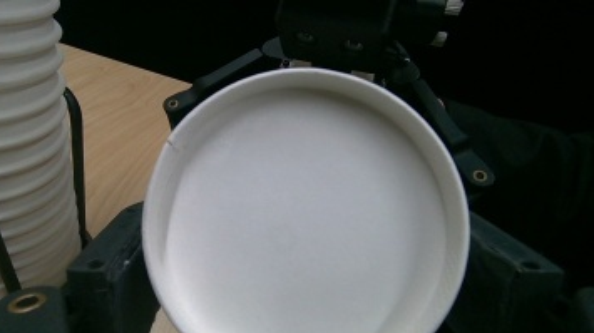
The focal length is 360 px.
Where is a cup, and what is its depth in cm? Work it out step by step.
Position in the image: (305, 226)
Endpoints: (143, 230), (469, 230)
Size in pixels = 469 − 143 = 326 px
Real size ≈ 6.3 cm
Distance from the camera = focal length × real size / size in pixels = 360 × 6.3 / 326 = 7.0 cm
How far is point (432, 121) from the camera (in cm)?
14.5
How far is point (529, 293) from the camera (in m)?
0.068
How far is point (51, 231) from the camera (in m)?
0.203
